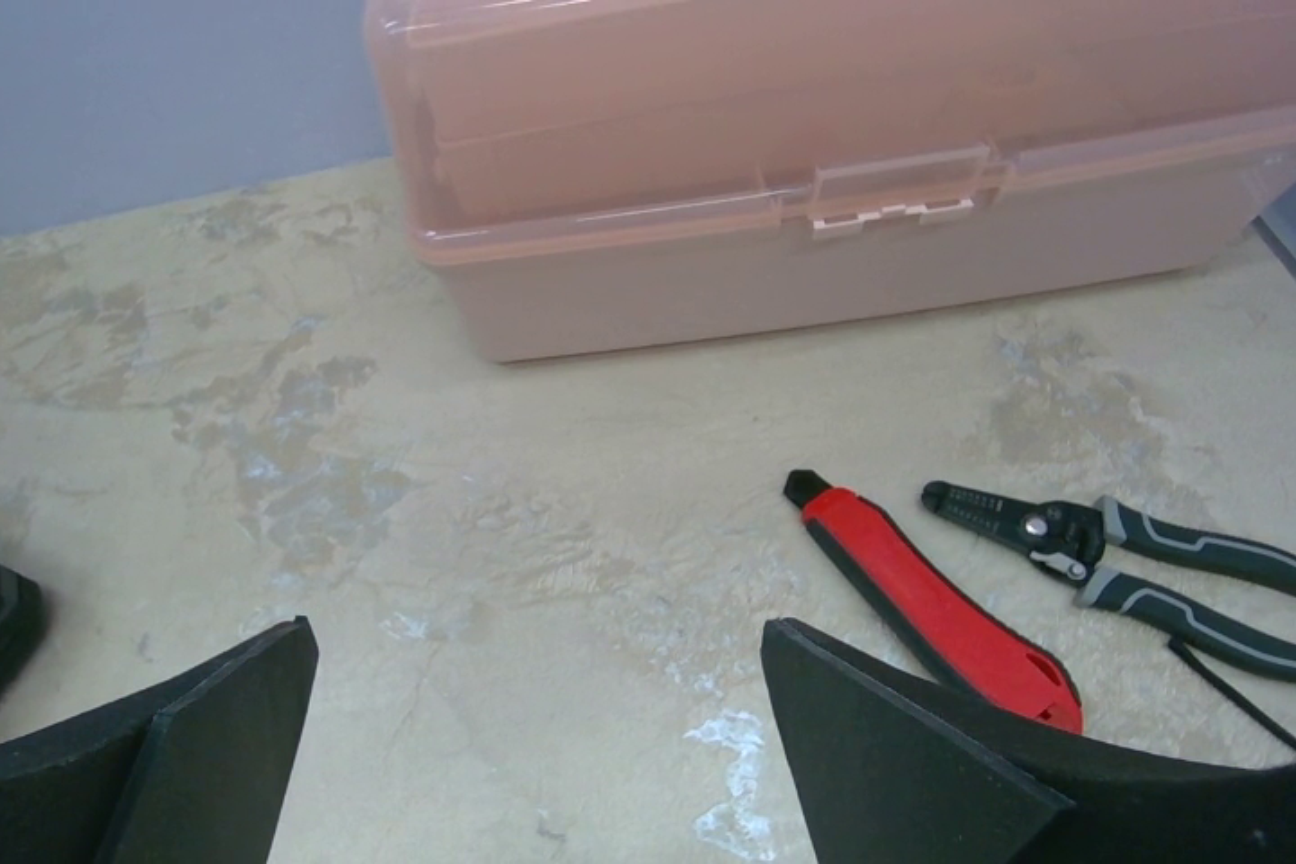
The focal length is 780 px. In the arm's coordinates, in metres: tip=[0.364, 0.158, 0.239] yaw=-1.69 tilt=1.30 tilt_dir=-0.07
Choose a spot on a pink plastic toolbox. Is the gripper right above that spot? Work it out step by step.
Pink plastic toolbox: at (702, 170)
Going straight down, the gripper lands at: (628, 800)
Offset right in the image ~ 0.057 m
Offset up in the image ~ 0.230 m
Image right, in the arm's axes = (cos(yaw), sin(yaw)) = (cos(-1.69), sin(-1.69)) = (-0.119, -0.993)
Image up, in the arm's axes = (-sin(yaw), cos(yaw)) = (0.993, -0.119)
Move = offset right * image right + offset up * image up = 0.057 * (-0.119, -0.993) + 0.230 * (0.993, -0.119) = (0.222, -0.084) m
Target = tip + move = (0.364, 0.158) + (0.222, -0.084) = (0.586, 0.074) m
Distance to move = sqrt(0.222**2 + (-0.084)**2) = 0.237 m
Lined up (within 0.02 m)? 0.237 >= 0.02, so no
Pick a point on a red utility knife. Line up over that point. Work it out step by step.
Red utility knife: at (972, 652)
Going straight down, the gripper lands at: (628, 800)
Offset right in the image ~ 0.149 m
Offset up in the image ~ 0.049 m
Image right, in the arm's axes = (cos(yaw), sin(yaw)) = (cos(-1.69), sin(-1.69)) = (-0.119, -0.993)
Image up, in the arm's axes = (-sin(yaw), cos(yaw)) = (0.993, -0.119)
Move = offset right * image right + offset up * image up = 0.149 * (-0.119, -0.993) + 0.049 * (0.993, -0.119) = (0.031, -0.154) m
Target = tip + move = (0.364, 0.158) + (0.031, -0.154) = (0.395, 0.004) m
Distance to move = sqrt(0.031**2 + (-0.154)**2) = 0.157 m
Already lined up (within 0.02 m)? 0.157 >= 0.02, so no
